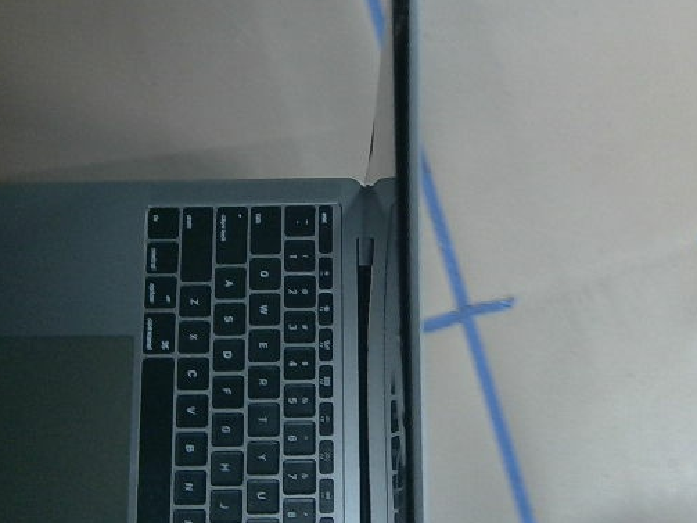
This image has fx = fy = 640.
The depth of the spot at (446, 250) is 0.430 meters.
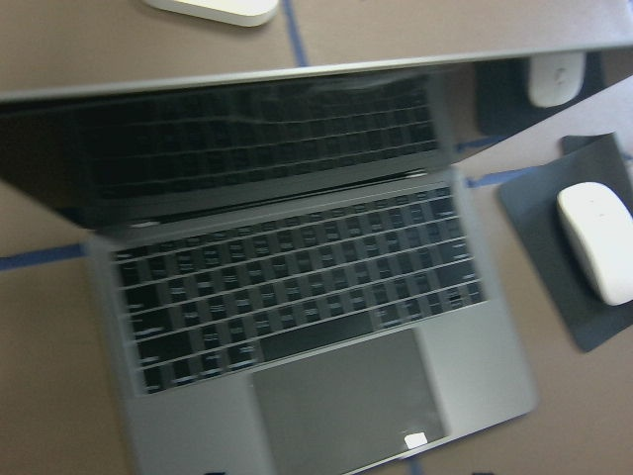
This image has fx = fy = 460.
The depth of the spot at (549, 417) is 0.381 meters.
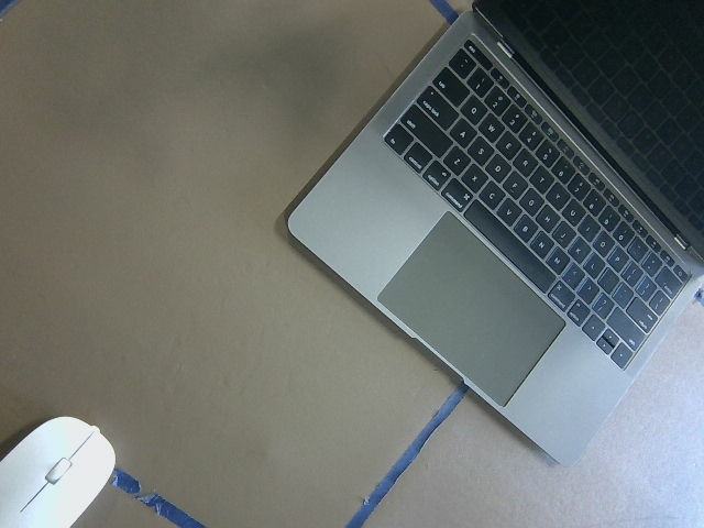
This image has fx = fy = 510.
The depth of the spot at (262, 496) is 0.362 meters.
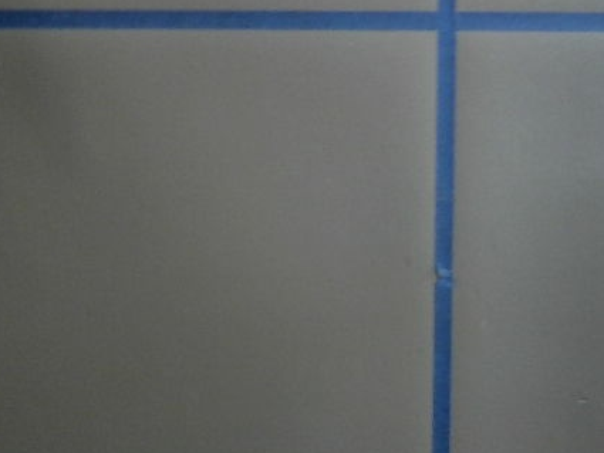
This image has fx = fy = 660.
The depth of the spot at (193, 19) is 0.346 meters.
